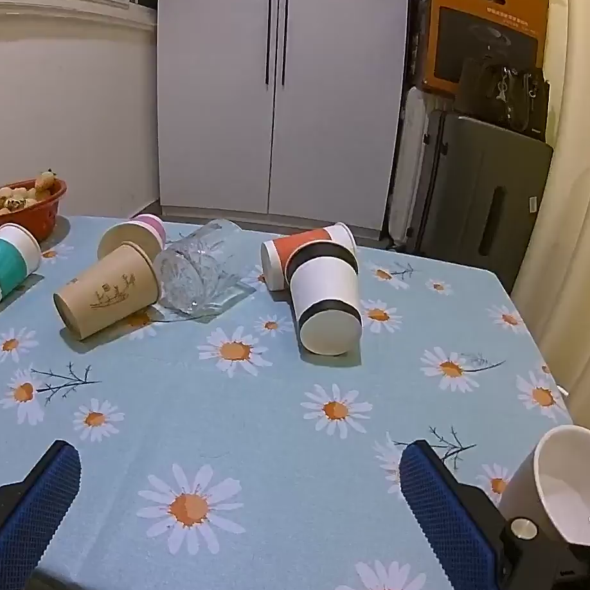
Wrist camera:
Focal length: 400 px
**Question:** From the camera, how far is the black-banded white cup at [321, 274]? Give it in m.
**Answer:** 0.340

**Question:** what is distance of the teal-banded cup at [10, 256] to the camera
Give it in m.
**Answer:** 0.392

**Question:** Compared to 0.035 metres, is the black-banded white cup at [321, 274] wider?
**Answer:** Yes

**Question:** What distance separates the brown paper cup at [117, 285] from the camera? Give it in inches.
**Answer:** 13.5

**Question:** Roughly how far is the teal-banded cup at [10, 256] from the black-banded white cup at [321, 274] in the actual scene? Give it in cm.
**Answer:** 33.8

